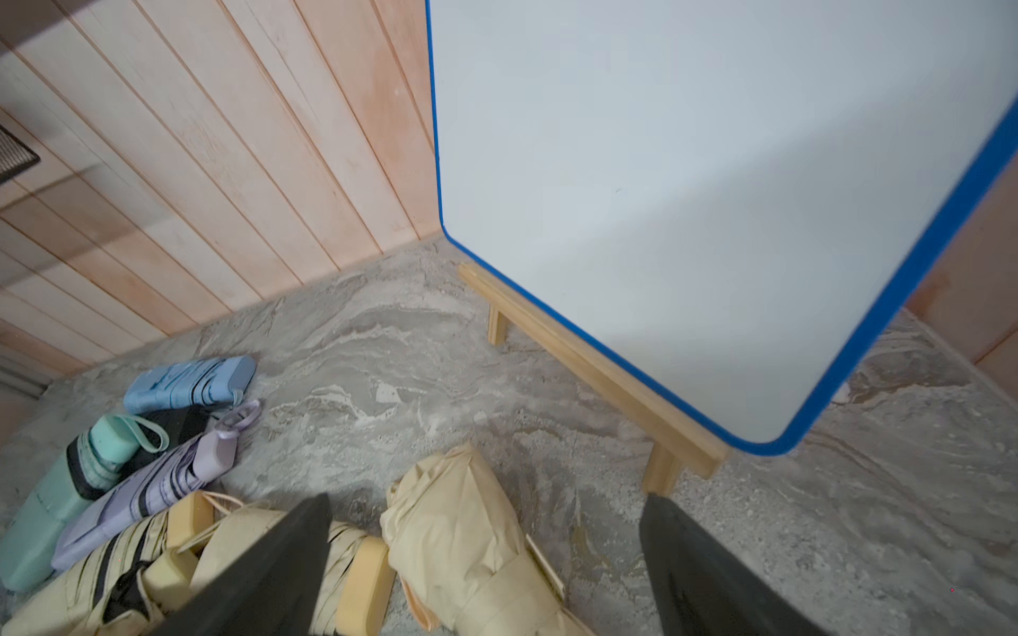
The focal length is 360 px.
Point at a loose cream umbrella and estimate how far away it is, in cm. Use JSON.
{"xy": [463, 529], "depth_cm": 21.8}
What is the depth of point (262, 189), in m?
0.475
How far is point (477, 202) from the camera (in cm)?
28.5
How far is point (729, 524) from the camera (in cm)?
22.0
